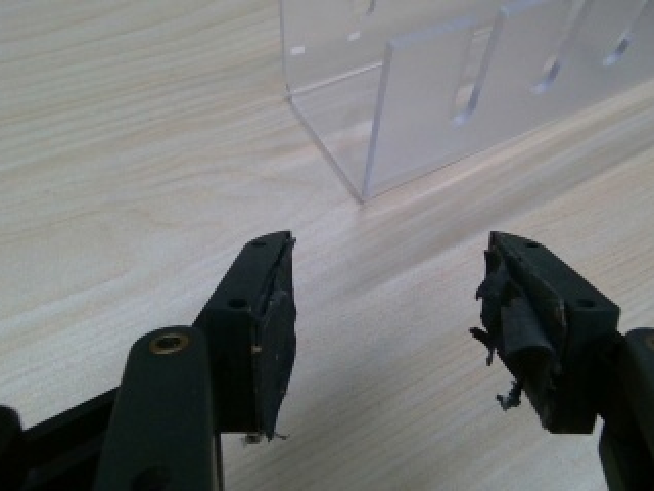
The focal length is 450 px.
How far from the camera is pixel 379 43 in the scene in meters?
0.20

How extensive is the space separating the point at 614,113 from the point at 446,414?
0.555ft

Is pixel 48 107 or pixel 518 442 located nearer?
pixel 518 442

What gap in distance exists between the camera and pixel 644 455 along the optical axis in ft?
0.19

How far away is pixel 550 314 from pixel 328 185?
11.6cm

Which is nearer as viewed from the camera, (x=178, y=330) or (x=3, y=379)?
(x=178, y=330)

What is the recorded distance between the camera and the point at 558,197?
17.9 centimetres

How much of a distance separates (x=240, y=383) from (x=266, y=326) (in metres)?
0.01

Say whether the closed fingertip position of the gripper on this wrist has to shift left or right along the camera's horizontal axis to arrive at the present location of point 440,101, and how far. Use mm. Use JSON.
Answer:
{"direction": "right", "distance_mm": 19}

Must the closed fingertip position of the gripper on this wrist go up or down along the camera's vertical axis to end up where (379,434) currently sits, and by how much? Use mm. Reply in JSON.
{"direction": "down", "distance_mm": 49}

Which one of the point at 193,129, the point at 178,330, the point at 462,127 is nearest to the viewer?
the point at 178,330

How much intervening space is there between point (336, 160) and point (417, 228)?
1.76 inches

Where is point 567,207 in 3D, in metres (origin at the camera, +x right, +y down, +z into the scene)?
(0.099, -0.016, 0.176)

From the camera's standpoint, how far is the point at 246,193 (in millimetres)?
175

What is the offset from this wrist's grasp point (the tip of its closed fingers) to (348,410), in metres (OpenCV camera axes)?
(-0.010, 0.043, 0.023)

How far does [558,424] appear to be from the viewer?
74 mm

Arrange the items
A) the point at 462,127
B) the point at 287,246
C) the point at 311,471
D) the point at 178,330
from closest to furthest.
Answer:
1. the point at 178,330
2. the point at 287,246
3. the point at 311,471
4. the point at 462,127

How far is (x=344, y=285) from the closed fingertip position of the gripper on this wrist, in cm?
4.5

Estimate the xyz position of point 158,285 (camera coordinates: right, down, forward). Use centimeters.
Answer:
(-5.7, 1.4, 15.4)

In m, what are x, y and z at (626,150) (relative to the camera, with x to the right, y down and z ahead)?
(0.137, -0.044, 0.193)

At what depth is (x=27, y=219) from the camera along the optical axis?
0.17 meters

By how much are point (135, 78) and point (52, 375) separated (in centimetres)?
13.3

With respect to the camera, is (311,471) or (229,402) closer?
(229,402)

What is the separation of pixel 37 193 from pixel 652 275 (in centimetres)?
23.6

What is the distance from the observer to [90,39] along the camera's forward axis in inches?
8.57

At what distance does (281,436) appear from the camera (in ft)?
0.43

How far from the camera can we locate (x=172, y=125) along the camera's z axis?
19.1cm
